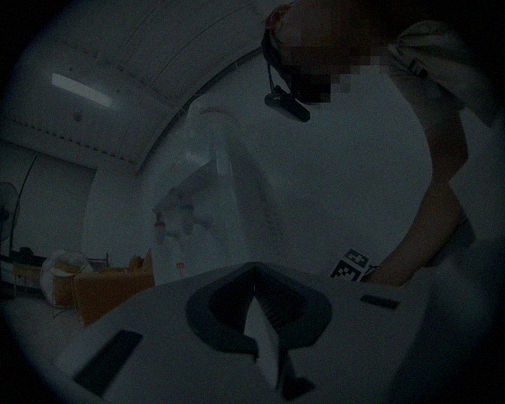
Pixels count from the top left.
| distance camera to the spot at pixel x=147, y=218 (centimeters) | 125.7 |
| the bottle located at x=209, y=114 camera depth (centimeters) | 37.7 |
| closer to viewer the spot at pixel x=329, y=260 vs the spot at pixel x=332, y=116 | spot at pixel x=329, y=260 |
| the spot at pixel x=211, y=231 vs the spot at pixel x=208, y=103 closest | spot at pixel x=211, y=231 |
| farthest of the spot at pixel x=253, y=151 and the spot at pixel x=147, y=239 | spot at pixel x=147, y=239 |
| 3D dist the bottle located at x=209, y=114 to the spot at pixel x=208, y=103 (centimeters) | 8.7 |
